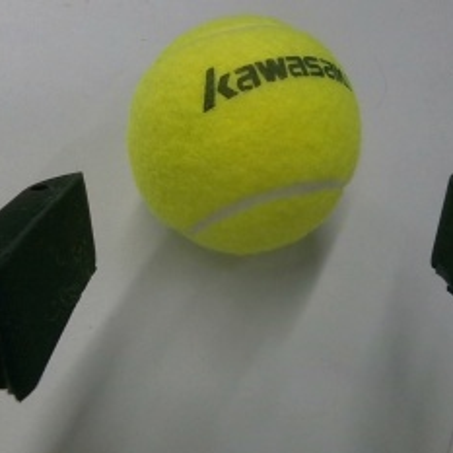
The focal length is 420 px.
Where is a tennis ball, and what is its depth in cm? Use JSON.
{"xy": [243, 133], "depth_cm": 9.6}
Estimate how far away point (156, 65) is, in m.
0.109
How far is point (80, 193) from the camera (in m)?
0.093
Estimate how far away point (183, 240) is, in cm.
14.4
